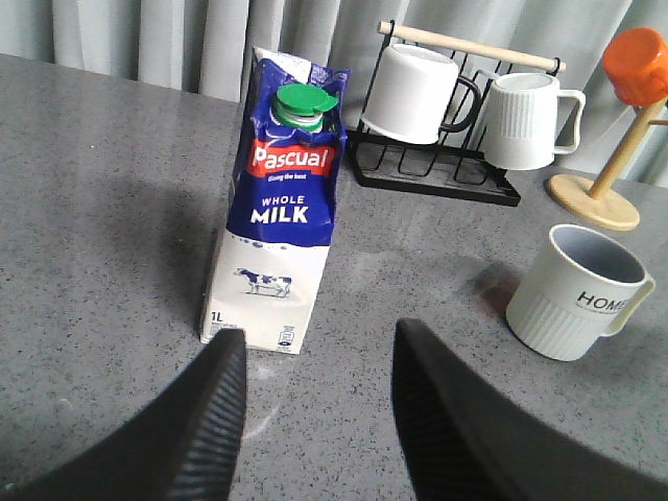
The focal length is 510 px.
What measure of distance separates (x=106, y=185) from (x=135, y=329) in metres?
0.19

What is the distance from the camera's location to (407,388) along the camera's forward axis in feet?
0.34

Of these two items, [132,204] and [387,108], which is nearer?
[132,204]

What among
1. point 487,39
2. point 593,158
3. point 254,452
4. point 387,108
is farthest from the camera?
point 593,158

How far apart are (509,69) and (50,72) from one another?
0.58 m

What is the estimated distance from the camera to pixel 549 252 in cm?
44.0

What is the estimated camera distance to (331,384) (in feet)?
1.23

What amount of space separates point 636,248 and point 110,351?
652 millimetres

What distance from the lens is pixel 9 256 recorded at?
1.294 ft

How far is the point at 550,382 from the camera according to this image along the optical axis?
43.6 centimetres

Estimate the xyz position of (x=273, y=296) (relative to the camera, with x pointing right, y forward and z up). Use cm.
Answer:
(-4.1, 34.6, -4.7)

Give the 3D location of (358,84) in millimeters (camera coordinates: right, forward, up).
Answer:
(35, 755, 211)

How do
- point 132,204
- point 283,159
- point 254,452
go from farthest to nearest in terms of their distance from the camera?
1. point 132,204
2. point 254,452
3. point 283,159

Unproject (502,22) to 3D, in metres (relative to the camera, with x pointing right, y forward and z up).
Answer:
(0.237, 0.728, 0.289)

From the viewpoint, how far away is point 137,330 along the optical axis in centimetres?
36.7

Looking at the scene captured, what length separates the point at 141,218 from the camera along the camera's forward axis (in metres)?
0.47

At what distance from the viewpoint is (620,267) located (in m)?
0.46

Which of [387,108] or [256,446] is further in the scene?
[387,108]

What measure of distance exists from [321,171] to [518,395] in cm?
25.3

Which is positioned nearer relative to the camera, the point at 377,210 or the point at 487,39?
the point at 377,210

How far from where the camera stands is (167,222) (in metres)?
0.47

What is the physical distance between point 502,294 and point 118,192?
1.290 ft

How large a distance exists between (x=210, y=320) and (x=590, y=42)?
2.179 ft
